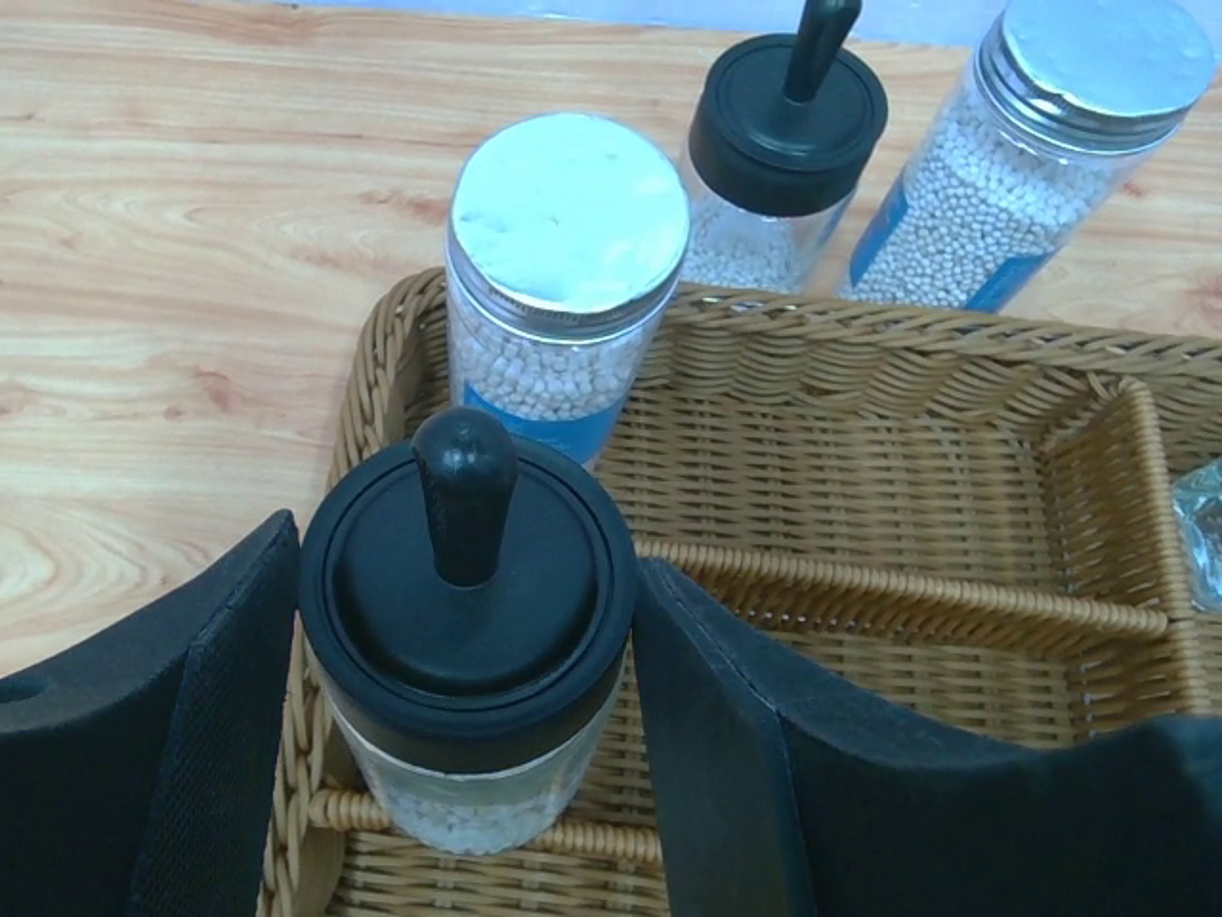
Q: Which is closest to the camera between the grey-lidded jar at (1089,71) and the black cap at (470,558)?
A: the black cap
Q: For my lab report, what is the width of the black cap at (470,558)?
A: 2.1 in
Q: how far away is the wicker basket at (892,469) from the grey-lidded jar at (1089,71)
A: 6.0 in
